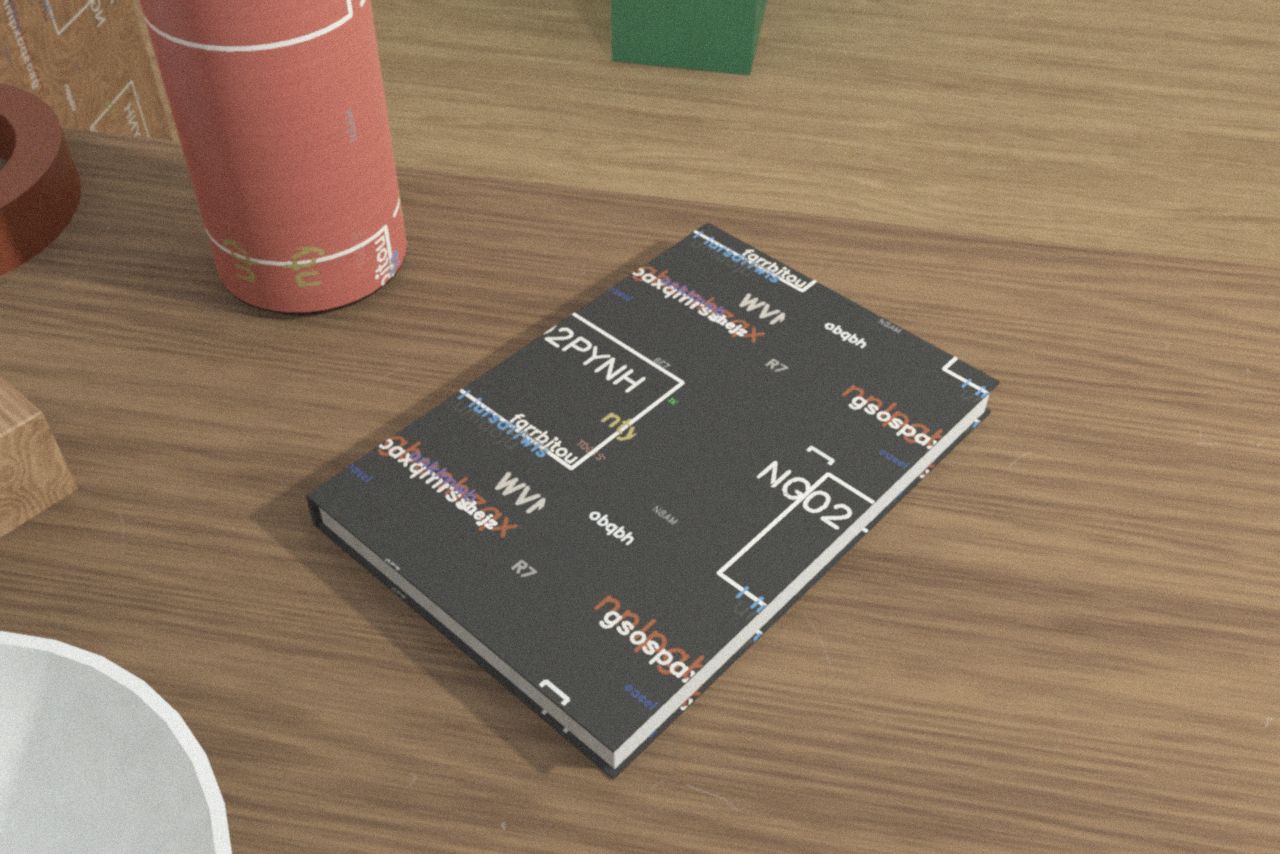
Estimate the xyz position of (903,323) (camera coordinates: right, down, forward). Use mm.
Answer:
(90, -35, 435)

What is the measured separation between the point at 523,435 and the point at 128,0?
5.671 feet

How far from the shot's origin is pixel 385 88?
2.140m

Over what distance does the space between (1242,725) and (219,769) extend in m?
0.259

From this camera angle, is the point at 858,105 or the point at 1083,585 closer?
the point at 1083,585

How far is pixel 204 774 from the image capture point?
0.268 metres

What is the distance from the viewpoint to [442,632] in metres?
0.344

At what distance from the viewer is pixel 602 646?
0.326m

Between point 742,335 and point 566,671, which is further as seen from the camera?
point 742,335

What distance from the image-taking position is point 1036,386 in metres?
0.414

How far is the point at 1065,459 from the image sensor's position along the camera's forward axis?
0.392m

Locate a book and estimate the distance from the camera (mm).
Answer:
[651, 484], 364 mm

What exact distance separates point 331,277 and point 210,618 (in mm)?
127

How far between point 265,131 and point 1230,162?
1970 mm

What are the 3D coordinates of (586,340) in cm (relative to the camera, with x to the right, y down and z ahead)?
(-1.7, -2.8, 40.7)

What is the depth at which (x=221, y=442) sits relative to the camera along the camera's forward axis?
1.290 ft

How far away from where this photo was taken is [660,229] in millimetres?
471
